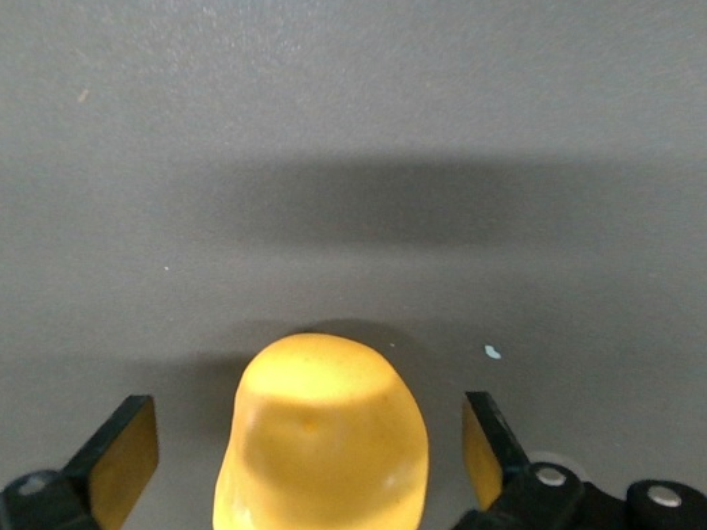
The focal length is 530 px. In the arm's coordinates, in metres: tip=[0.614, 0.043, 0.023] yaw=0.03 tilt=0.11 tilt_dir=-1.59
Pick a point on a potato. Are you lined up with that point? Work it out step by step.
Potato: pixel (321, 443)
Where the gripper would land: (311, 428)
Gap right in the image ≈ 0.004 m
Gap up in the image ≈ 0.005 m (measured parallel to the ground, though from here the point appears below the landing spot)
Image right, in the arm's axes = (cos(yaw), sin(yaw)) = (cos(0.03), sin(0.03)) = (1.000, 0.030)
Image up, in the arm's axes = (-sin(yaw), cos(yaw)) = (-0.030, 1.000)
Move = gap right × image right + gap up × image up = 0.004 × (1.000, 0.030) + 0.005 × (-0.030, 1.000) = (0.004, 0.005) m
Goal = tip + move = (0.614, 0.043) + (0.004, 0.005) = (0.618, 0.048) m
Length of the move = √(0.004² + 0.005²) = 0.006 m
Lined up (within 0.02 m)? 0.006 < 0.02, so yes
